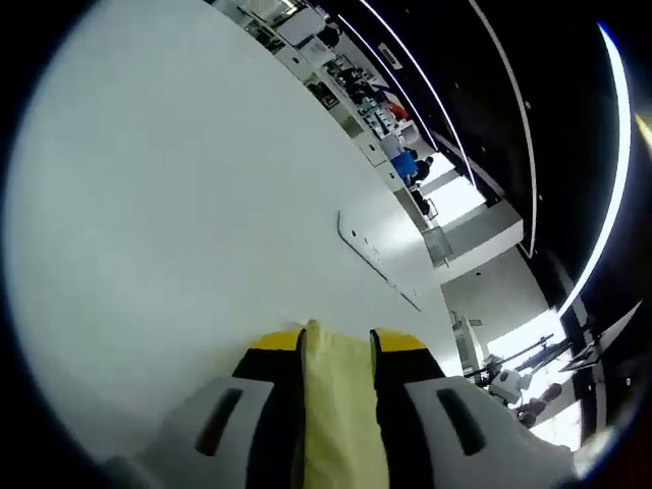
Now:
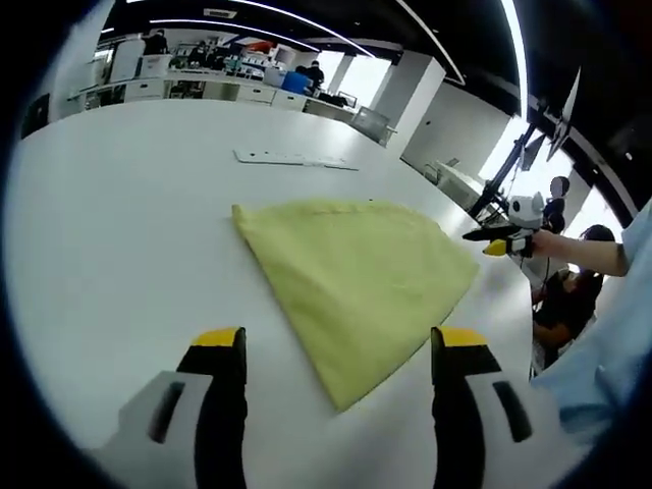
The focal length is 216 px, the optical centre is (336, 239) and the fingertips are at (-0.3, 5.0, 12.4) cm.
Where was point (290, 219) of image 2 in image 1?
[355, 367]
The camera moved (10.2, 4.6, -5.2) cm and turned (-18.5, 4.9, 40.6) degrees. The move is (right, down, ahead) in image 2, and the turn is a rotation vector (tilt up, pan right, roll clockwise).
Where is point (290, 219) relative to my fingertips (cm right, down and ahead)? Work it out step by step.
Match in image 1: (355, 367)
Lens distortion: too large to triangulate
Estimated depth ≈ 24.6 cm
Right of the camera = (x - centre x) · depth / focal length = (290 - 336) · 24.6 / 216 = -5.2 cm
Down from the camera = (y - centre y) · depth / focal length = (219 - 239) · 24.6 / 216 = -2.3 cm
From the fingertips = (right, down, depth) - fingertips = (-5.2, -2.3, 24.6) - (-0.3, 5.0, 12.4) = (-4.9, -7.3, 12.2) cm
Would the fingertips close on that exact spot? no
